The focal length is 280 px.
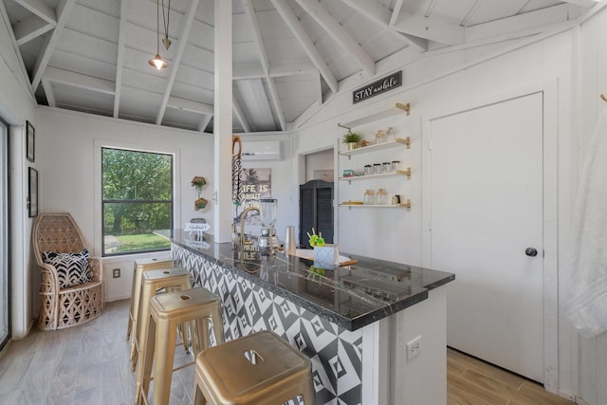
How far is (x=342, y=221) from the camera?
12.0 feet

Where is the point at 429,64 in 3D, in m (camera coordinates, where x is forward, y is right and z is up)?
(2.68, 1.20, 1.32)

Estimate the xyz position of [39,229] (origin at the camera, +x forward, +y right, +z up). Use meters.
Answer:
(3.32, -3.12, -0.31)

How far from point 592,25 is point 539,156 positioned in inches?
32.9

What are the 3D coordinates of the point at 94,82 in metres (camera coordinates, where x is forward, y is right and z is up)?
(3.32, -2.47, 1.42)

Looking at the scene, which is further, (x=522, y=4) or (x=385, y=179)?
(x=385, y=179)

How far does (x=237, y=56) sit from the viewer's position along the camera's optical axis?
3.39 metres

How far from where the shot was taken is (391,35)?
2.80 m

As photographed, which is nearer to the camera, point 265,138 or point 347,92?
point 347,92

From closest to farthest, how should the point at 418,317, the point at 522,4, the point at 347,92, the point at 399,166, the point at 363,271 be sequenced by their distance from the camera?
the point at 418,317 < the point at 363,271 < the point at 522,4 < the point at 399,166 < the point at 347,92

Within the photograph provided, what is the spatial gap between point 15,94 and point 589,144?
4.49m

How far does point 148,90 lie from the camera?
3707mm

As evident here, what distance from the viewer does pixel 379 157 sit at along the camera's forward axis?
10.4 ft

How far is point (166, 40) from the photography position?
2473mm

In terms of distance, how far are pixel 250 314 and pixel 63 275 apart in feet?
8.96

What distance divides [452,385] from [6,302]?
4.04 m

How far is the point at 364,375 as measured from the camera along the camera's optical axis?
1.04 metres

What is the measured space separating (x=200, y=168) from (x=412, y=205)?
340 cm

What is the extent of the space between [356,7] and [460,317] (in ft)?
9.05

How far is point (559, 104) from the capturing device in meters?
1.95

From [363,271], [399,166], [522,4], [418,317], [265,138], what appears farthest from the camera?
[265,138]

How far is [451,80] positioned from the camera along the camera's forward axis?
8.29 feet
